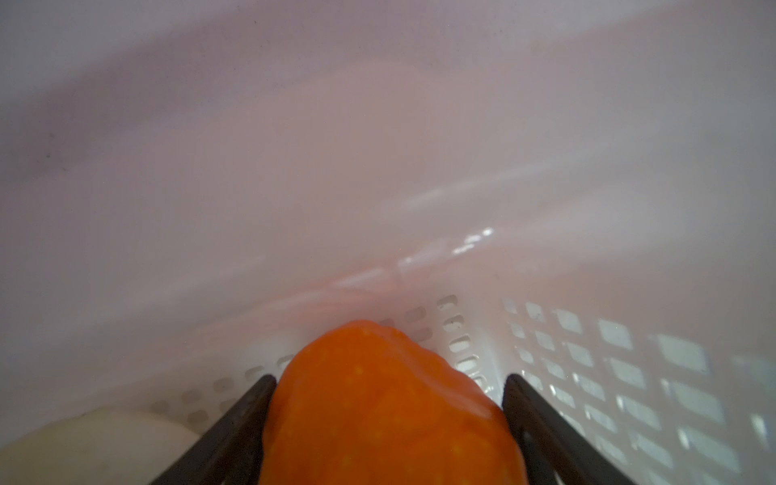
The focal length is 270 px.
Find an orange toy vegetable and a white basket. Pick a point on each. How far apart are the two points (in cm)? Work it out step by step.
Orange toy vegetable: at (330, 427), depth ≈ 6.8 cm
White basket: at (397, 138), depth ≈ 13.0 cm
Offset across the image ≈ 9.1 cm
Depth offset = 13.0 - 6.8 = 6.2 cm
Total distance = sqrt(offset across the image^2 + depth offset^2) = sqrt(9.1^2 + 6.2^2) = 11.0 cm
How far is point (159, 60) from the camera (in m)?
0.128
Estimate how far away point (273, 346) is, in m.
0.130
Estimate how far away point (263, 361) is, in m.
0.130
